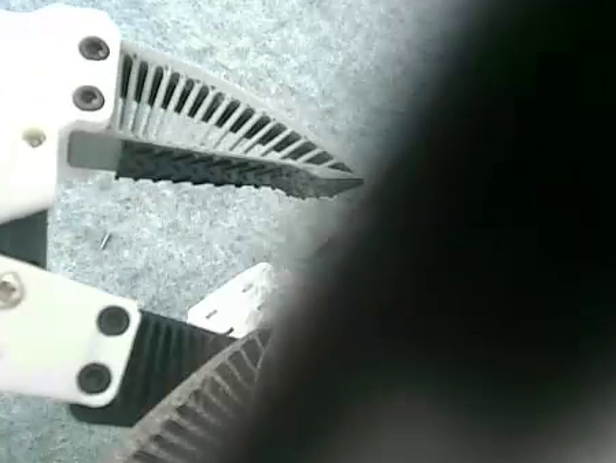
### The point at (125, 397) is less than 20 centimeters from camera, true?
Yes.

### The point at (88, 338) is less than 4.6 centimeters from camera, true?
No.

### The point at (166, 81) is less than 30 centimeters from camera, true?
Yes.

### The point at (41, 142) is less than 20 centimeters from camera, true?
Yes.

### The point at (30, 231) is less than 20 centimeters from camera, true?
Yes.

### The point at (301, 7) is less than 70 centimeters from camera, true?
Yes.

